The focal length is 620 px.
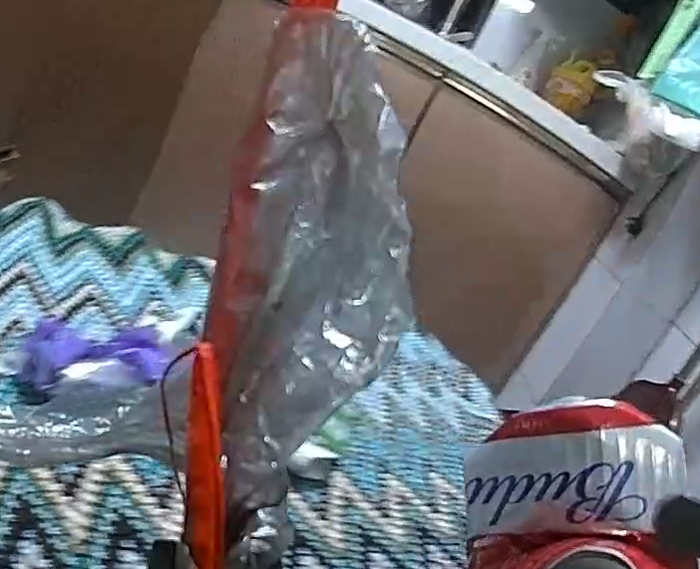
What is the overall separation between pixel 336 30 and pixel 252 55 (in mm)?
1130

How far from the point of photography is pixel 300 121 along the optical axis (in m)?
0.11

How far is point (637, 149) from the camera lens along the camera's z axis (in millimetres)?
1084

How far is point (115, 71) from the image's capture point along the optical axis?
81.4 cm

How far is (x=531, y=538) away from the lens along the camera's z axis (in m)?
0.20

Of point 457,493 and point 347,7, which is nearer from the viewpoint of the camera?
point 457,493

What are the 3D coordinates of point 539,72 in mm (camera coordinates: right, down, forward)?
(549, -603, 1598)

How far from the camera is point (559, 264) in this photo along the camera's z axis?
1.26 m

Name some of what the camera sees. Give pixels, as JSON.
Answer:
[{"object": "crumpled clear plastic bag", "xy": [324, 245]}]

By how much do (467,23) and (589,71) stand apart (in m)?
0.36

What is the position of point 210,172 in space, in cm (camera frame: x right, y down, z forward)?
(-27.8, -23.6, 123.4)

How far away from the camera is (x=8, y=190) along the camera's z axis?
2.172 ft

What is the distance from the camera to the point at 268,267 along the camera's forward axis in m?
0.11

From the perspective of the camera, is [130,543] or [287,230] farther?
[130,543]

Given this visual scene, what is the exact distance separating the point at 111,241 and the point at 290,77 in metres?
0.33

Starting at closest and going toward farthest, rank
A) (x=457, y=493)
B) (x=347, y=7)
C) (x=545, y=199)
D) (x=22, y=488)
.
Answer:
1. (x=22, y=488)
2. (x=457, y=493)
3. (x=347, y=7)
4. (x=545, y=199)

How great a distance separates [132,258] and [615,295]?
96.0cm

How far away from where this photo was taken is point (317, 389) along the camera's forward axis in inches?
4.30
